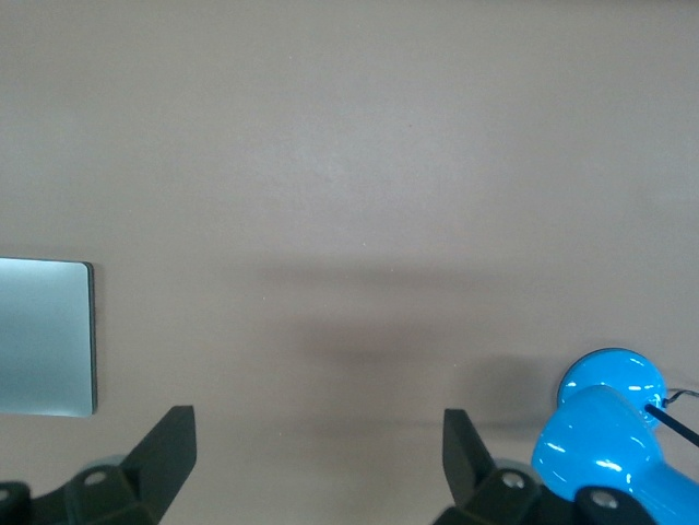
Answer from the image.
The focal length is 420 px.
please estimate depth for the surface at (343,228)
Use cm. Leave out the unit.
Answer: 54.1
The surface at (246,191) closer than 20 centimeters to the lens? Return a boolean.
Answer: false
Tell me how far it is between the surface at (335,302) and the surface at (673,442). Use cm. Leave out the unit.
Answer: 50.3
